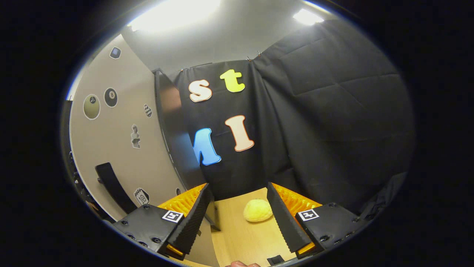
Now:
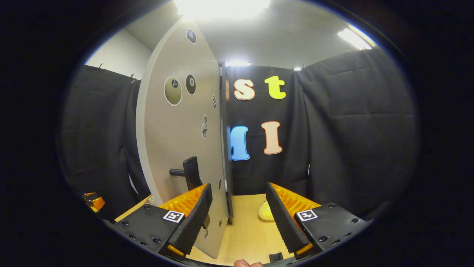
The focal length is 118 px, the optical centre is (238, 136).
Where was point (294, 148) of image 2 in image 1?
[267, 138]
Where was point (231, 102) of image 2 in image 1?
[185, 106]
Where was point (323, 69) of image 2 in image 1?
[278, 50]
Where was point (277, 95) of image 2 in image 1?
[235, 88]
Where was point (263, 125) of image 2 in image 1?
[226, 122]
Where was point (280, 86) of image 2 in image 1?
[238, 78]
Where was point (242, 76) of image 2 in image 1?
[196, 77]
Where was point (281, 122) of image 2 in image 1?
[246, 115]
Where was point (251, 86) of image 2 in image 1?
[206, 85]
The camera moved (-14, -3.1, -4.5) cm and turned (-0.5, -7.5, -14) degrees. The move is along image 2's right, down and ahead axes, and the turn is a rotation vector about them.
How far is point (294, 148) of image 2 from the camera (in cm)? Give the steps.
In image 1: (267, 138)
Lens distortion: too large to triangulate
Depth ~ 91.4 cm
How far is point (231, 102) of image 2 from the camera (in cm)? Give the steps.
In image 1: (185, 106)
Lens distortion: too large to triangulate
Depth ~ 92.8 cm
